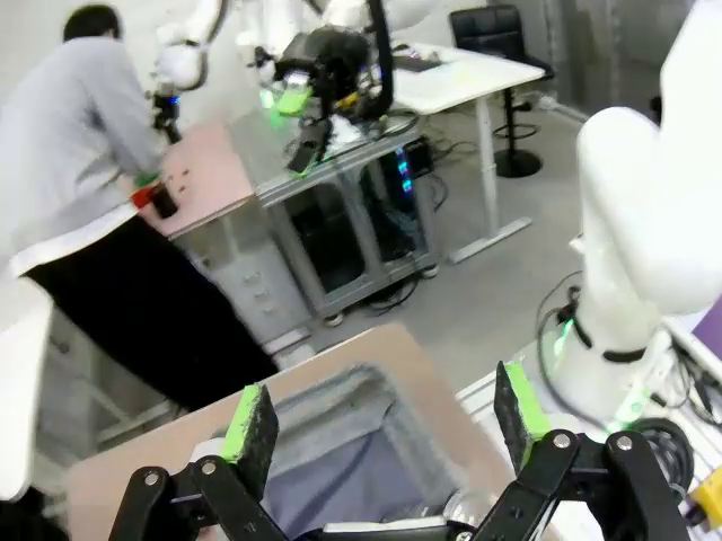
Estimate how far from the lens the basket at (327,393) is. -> Looks like 42.7 cm.
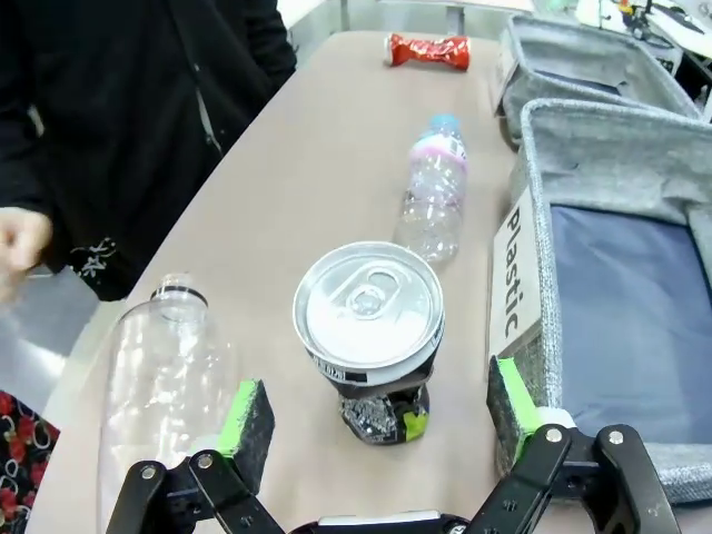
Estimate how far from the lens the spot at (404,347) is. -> Looks like 13.3 cm.
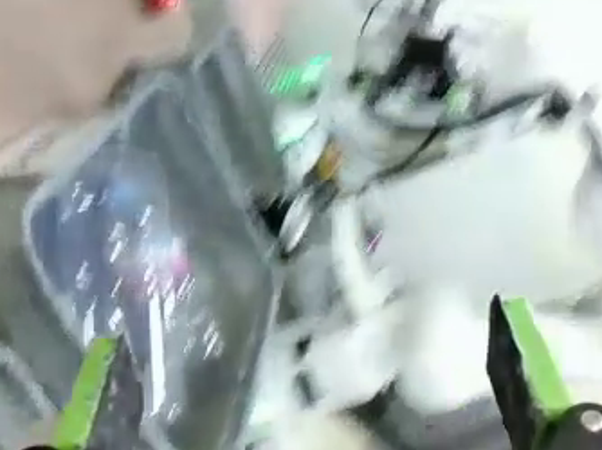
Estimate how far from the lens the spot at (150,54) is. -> Looks like 75.1 cm.
